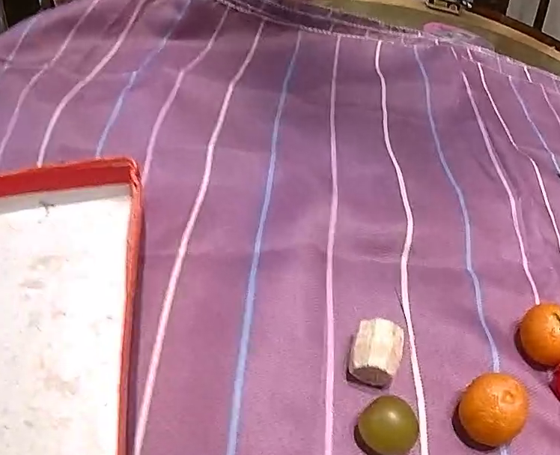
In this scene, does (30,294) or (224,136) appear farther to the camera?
(224,136)

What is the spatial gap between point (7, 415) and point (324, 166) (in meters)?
0.247

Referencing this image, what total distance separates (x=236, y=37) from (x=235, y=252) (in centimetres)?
29.7

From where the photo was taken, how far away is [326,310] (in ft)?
0.763

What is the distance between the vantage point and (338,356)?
0.215 m

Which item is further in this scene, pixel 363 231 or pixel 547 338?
pixel 363 231

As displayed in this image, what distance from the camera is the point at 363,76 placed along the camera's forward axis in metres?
0.426

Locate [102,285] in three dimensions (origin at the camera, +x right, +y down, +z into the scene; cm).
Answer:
(-9.7, 2.9, 23.8)

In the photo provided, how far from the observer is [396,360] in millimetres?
198

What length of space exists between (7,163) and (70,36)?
15.5 cm

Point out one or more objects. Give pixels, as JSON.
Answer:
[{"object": "red tray", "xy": [121, 318]}]

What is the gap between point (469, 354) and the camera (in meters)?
0.217

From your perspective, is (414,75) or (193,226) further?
(414,75)

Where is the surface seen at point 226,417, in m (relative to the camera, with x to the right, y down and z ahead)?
(-0.024, 0.083, 0.189)

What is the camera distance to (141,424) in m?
0.185

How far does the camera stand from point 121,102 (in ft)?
1.126

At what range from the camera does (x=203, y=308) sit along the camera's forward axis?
230 mm

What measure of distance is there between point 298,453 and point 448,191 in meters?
0.208
